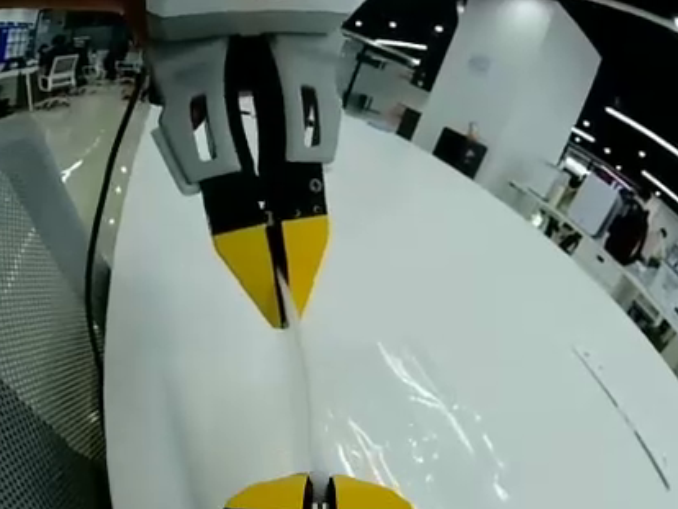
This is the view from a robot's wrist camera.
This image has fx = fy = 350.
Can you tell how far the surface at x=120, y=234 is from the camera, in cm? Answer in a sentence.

The estimated depth of the surface at x=120, y=234 from the camera is 30.5 cm.

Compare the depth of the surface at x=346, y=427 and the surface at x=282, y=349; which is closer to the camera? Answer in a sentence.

When the surface at x=346, y=427 and the surface at x=282, y=349 are compared by distance to the camera, the closer is the surface at x=346, y=427.

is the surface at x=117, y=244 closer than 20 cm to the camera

No.

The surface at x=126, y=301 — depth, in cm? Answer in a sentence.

Along the camera's viewing axis, the surface at x=126, y=301 is 23.7 cm out.

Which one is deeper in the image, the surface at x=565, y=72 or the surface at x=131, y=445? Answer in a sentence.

In terms of distance to the camera, between the surface at x=131, y=445 and the surface at x=565, y=72 the larger belongs to the surface at x=565, y=72.

